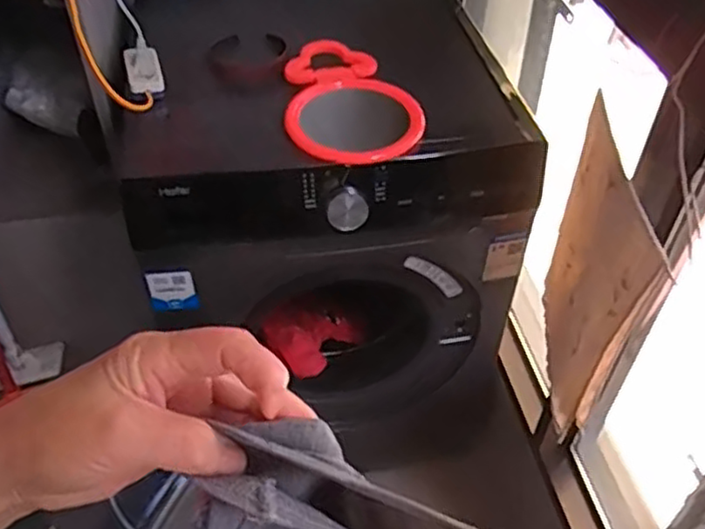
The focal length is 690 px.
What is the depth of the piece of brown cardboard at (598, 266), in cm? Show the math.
Opposite edges: (600, 92), (559, 441)
True span ≈ 46.7 cm
Span in pixels = √((600 − 559)² + (441 − 92)²) = 351 px
Depth = focal length × true span / span in pixels = 690 × 46.7 / 351 = 91.8 cm
